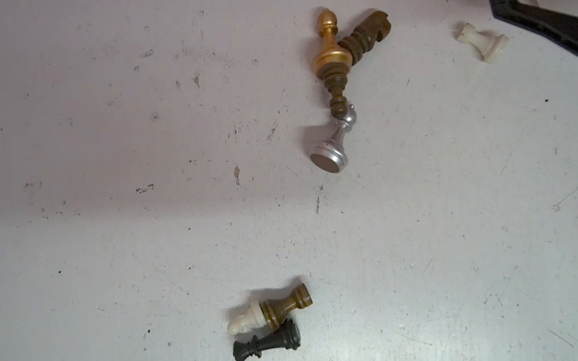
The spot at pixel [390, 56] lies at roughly 239 mm from the camera.
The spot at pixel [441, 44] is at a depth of 242 mm.
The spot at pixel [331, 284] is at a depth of 231 mm.
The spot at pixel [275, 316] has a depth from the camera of 215 mm.
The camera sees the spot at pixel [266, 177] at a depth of 231 mm.
